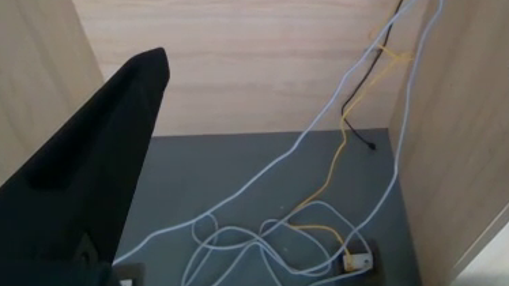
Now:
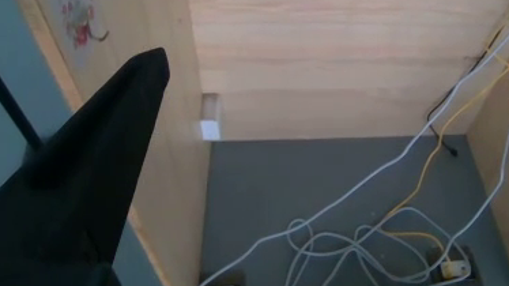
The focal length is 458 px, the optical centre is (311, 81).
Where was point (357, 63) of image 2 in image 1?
[255, 56]
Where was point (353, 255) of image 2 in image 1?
[255, 248]
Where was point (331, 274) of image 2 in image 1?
[230, 266]
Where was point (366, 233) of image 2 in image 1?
[272, 227]
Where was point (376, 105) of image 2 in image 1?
[287, 99]
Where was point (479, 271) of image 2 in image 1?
[383, 264]
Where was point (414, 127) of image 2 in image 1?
[326, 121]
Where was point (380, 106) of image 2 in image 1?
[291, 100]
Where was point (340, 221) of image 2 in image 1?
[247, 214]
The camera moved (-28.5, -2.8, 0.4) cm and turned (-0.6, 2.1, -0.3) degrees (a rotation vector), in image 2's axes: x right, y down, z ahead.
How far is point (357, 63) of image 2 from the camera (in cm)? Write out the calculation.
Match in image 1: (255, 56)
Lens distortion: small
Without the rotation = (255, 56) rotated by (0.6, -2.1, 0.3) degrees = (238, 51)
Parallax in x = 238 - 357 = -119 px
Pixels from centre = 238 - 311 = -73 px
Depth = (focal length · move right - pixels from centre · move ahead) / parallax = (458 · (-28.5) - (-73) · 0.4) / (-119) = (-13053 - (-29.2)) / (-119) = -13023.8 / (-119) = 109.4 cm
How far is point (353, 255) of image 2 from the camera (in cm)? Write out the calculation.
Match in image 1: (255, 248)
Lens distortion: small
Without the rotation = (255, 248) rotated by (0.6, -2.1, 0.3) degrees = (237, 243)
Parallax in x = 237 - 353 = -116 px
Pixels from centre = 237 - 311 = -74 px
Depth = (focal length · move right - pixels from centre · move ahead) / parallax = (458 · (-28.5) - (-74) · 0.4) / (-116) = (-13053 - (-29.6)) / (-116) = -13023.4 / (-116) = 112.3 cm
